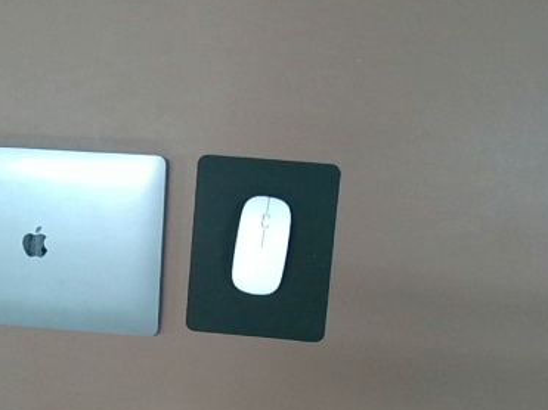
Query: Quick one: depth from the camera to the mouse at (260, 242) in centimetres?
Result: 65.1 cm.
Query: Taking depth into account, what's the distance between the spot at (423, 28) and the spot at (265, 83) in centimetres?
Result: 18.6 cm.
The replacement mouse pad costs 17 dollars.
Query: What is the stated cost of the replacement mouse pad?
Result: 17 dollars
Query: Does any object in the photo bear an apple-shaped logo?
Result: Yes, one does.
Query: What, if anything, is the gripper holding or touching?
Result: No gripper is visible in the photo, and nothing is seen being held.
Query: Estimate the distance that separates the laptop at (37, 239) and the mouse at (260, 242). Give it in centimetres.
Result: 26.3 cm.
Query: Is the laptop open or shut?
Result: It is shut.
